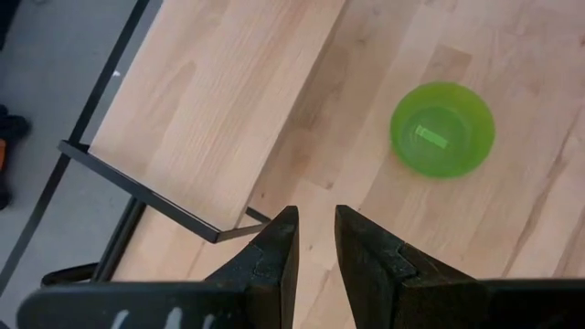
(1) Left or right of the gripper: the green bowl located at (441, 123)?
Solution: right
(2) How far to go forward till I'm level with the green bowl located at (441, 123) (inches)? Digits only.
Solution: 11.5
